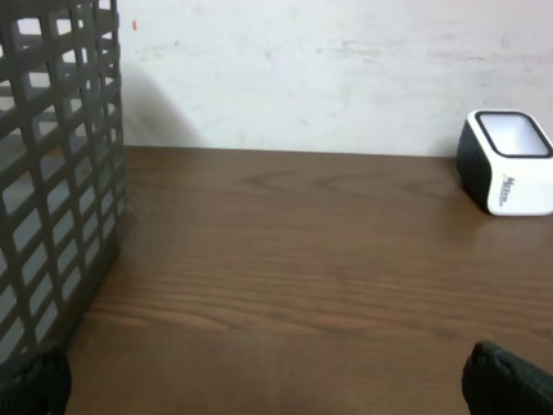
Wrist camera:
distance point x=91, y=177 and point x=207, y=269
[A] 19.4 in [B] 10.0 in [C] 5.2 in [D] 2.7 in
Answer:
[C] 5.2 in
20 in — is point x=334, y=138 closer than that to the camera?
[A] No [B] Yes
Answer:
[A] No
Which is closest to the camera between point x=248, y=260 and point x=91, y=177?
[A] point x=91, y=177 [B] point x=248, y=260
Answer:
[A] point x=91, y=177
